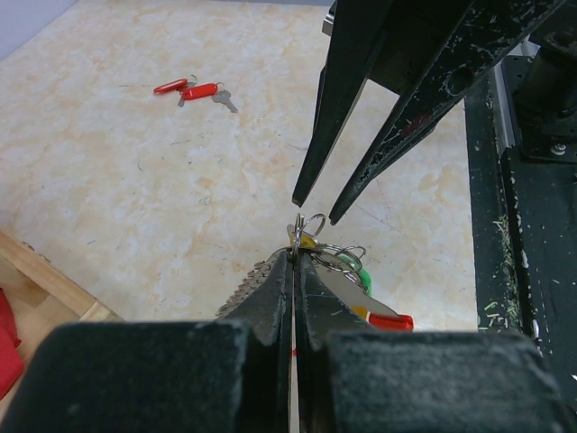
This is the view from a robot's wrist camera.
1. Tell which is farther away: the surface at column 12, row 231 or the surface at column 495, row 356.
The surface at column 12, row 231
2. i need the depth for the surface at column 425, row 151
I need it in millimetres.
Approximately 394mm
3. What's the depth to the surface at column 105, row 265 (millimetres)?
Approximately 329mm
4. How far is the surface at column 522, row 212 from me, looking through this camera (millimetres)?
Approximately 338mm
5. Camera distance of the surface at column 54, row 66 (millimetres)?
Approximately 543mm
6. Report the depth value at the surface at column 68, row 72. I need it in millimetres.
Approximately 529mm
